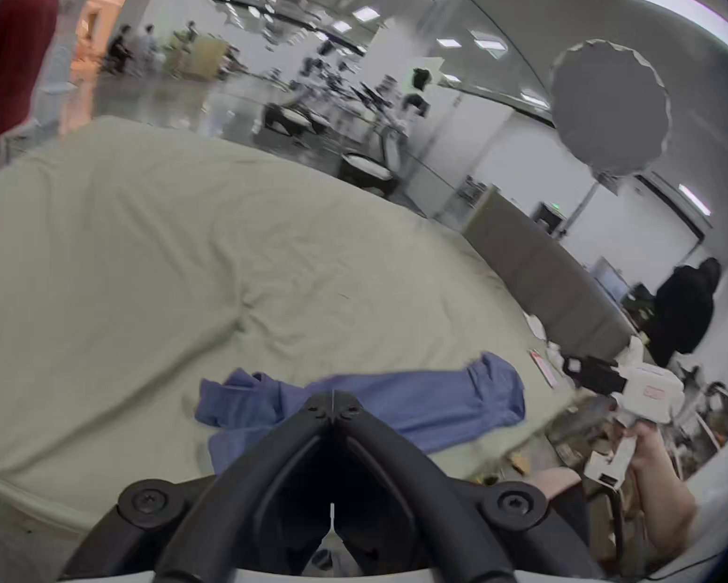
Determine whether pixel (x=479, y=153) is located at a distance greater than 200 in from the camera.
nope

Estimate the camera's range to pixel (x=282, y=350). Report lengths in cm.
36.2

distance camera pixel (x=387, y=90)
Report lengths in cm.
494.5

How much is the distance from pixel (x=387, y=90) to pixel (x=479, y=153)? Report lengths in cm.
384.3

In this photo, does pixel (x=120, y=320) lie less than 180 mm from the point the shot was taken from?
nope

